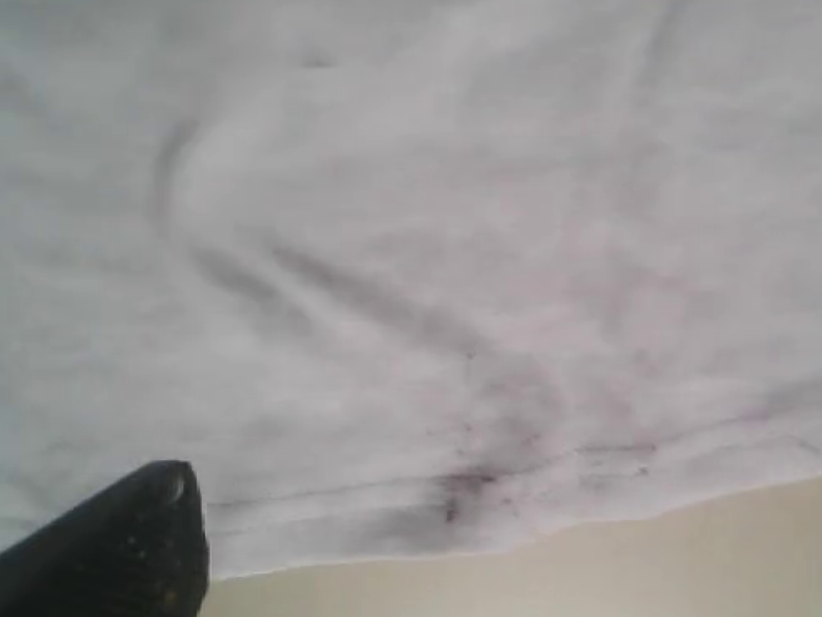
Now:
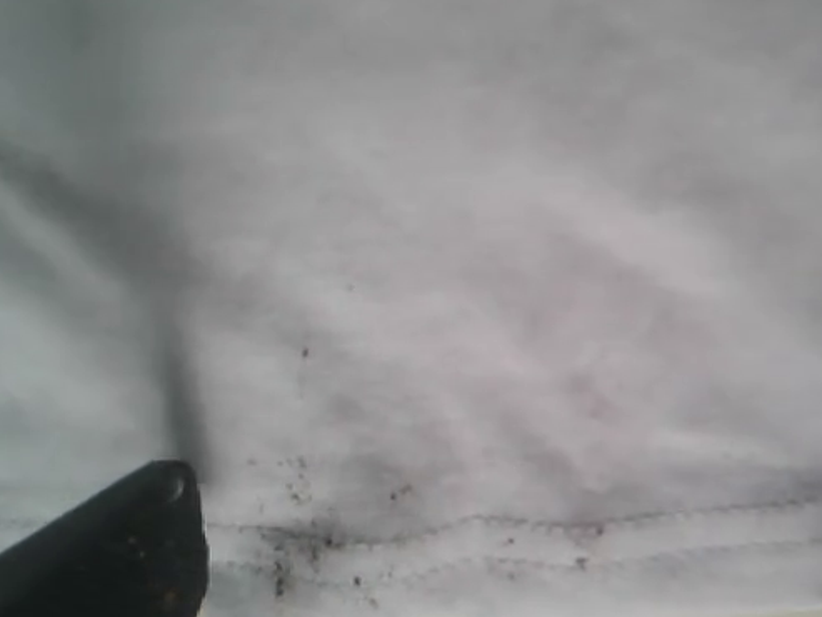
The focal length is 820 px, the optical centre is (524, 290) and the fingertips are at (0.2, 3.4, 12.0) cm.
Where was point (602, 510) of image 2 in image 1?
[654, 435]
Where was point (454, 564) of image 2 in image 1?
[562, 482]
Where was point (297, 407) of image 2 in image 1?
[463, 391]
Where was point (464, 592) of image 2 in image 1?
[569, 500]
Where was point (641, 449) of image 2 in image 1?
[679, 393]
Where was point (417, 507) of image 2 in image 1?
[540, 447]
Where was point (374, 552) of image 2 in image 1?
[515, 480]
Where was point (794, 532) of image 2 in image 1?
[774, 432]
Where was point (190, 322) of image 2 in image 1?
[393, 344]
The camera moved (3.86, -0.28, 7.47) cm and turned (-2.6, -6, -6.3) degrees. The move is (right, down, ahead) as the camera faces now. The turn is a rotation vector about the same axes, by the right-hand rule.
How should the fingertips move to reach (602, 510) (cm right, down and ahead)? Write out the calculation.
Match in image 1: (654, 435)
Lens distortion: small
Without the rotation = (654, 435) rotated by (2.6, 6, 6.3) degrees = (727, 418)
Parallax in x = 727 - 602 = 125 px
Pixels from centre = 727 - 524 = 203 px
Depth = (focal length · move right - pixels from centre · move ahead) / parallax = (820 · 3.86 - 203 · 7.47) / 125 = (3165.2 - 1516.41) / 125 = 1648.79 / 125 = 13.2 cm
Right of the camera = (x - centre x) · depth / focal length = (602 - 524) · 13.2 / 820 = 1.3 cm
Down from the camera = (y - centre y) · depth / focal length = (510 - 290) · 13.2 / 820 = 3.5 cm
From the fingertips = (right, down, depth) - fingertips = (1.3, 3.5, 13.2) - (0.2, 3.4, 12.0) = (1.1, 0.1, 1.2) cm
Between the fingers? maybe
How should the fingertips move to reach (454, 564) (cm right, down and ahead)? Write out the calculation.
Match in image 1: (562, 482)
Lens distortion: small
Without the rotation = (562, 482) rotated by (2.6, 6, 6.3) degrees = (628, 452)
Parallax in x = 628 - 454 = 174 px
Pixels from centre = 628 - 524 = 104 px
Depth = (focal length · move right - pixels from centre · move ahead) / parallax = (820 · 3.86 - 104 · 7.47) / 174 = (3165.2 - 776.88) / 174 = 2388.32 / 174 = 13.7 cm
Right of the camera = (x - centre x) · depth / focal length = (454 - 524) · 13.7 / 820 = -1.2 cm
Down from the camera = (y - centre y) · depth / focal length = (564 - 290) · 13.7 / 820 = 4.6 cm
From the fingertips = (right, down, depth) - fingertips = (-1.2, 4.6, 13.7) - (0.2, 3.4, 12.0) = (-1.4, 1.2, 1.7) cm
Between the fingers? maybe
